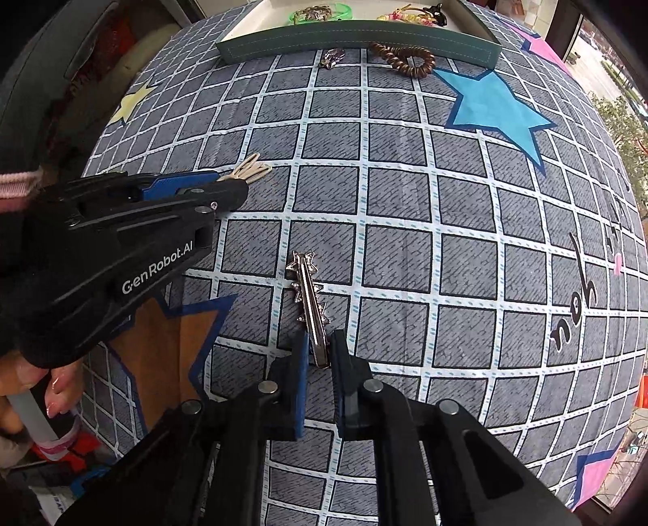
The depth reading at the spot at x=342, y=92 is sixteen centimetres.
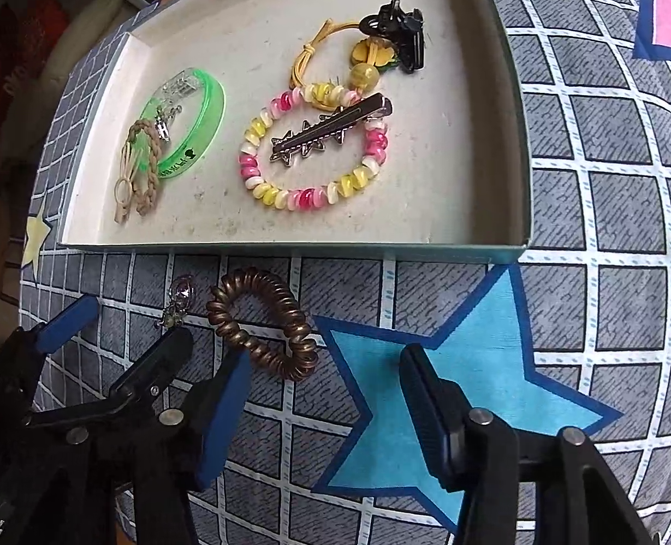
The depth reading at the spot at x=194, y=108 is nineteen centimetres.
